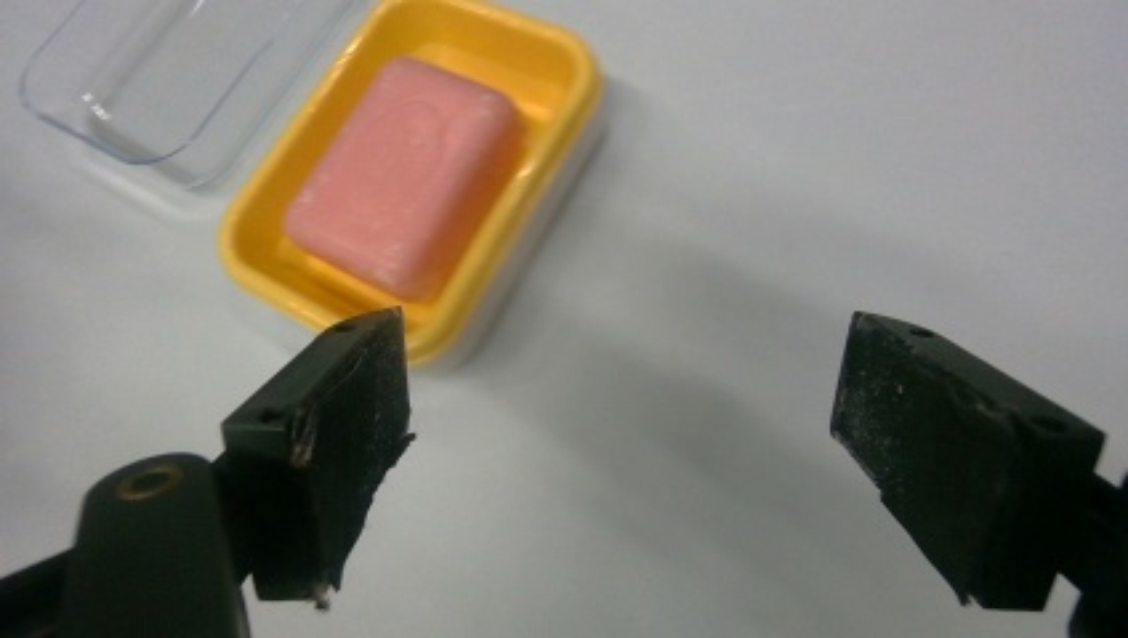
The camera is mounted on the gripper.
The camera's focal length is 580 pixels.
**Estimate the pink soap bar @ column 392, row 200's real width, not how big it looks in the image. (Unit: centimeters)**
Looks like 5.5 cm.

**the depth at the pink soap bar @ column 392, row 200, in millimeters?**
Close to 182 mm.

